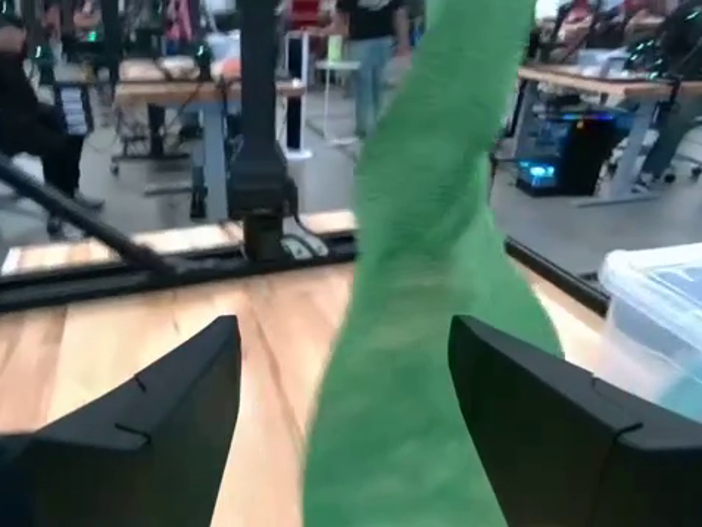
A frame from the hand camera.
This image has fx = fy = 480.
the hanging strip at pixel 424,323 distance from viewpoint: 0.14 m
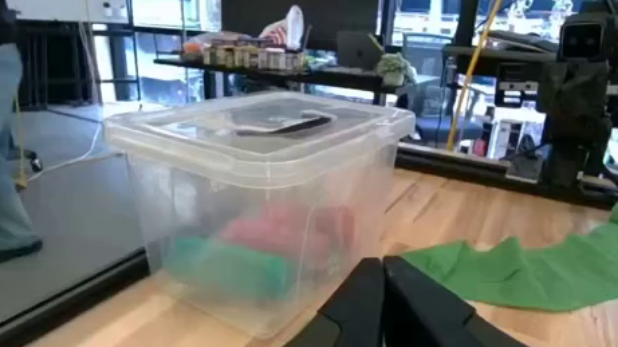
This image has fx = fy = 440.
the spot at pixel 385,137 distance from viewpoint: 0.39 m
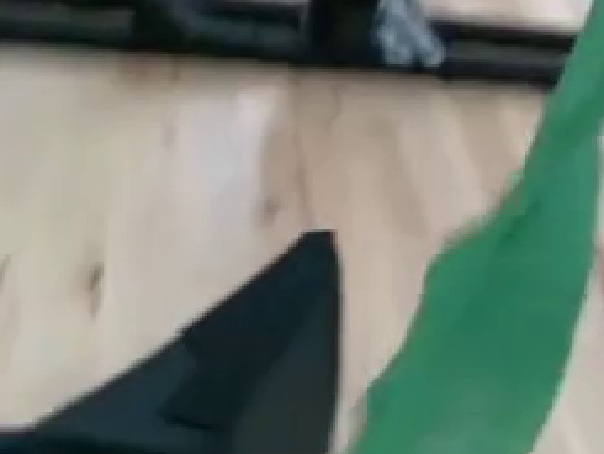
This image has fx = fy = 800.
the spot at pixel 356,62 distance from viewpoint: 0.65 m
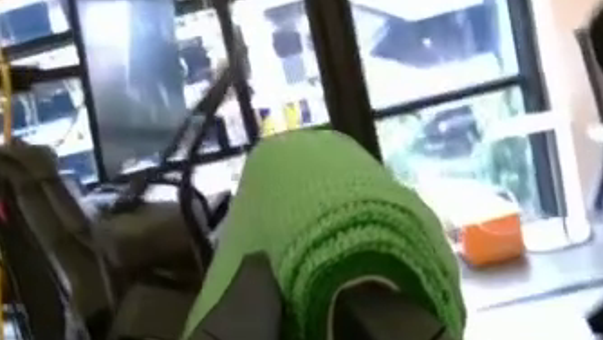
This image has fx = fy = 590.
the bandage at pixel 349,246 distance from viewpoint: 0.09 m
